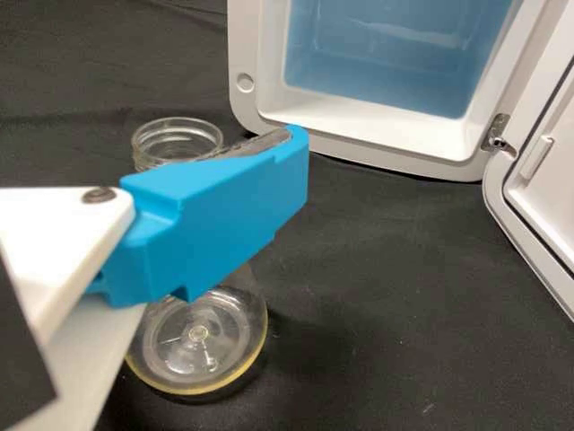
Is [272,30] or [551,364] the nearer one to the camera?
[551,364]

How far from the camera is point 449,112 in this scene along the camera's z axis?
429 millimetres

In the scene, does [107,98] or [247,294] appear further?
[107,98]

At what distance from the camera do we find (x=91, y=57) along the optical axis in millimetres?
562

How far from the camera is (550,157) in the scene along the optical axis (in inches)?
11.27

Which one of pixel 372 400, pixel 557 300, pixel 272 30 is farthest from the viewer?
pixel 272 30

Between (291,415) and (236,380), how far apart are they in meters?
0.04

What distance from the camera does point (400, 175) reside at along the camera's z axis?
38.3cm

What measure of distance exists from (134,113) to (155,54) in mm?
187

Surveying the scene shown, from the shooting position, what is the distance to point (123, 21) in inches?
27.18

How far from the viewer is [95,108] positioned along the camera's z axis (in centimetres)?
45.3

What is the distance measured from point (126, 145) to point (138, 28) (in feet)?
1.24

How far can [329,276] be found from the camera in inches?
11.14

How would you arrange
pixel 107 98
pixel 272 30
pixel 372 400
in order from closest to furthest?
pixel 372 400, pixel 272 30, pixel 107 98

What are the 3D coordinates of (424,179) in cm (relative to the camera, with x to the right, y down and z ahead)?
(13.7, -3.6, 38.0)

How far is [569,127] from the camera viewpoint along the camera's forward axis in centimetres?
27.0

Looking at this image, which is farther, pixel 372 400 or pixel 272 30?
pixel 272 30

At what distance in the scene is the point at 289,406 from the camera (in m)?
0.21

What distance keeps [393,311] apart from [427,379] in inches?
1.86

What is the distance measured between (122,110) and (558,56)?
415mm

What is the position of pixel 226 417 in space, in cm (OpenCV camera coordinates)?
(-3.0, 10.5, 20.7)

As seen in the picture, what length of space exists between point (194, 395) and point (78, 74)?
1.541 ft

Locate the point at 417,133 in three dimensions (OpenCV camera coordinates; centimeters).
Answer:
(13.5, -8.3, 39.4)
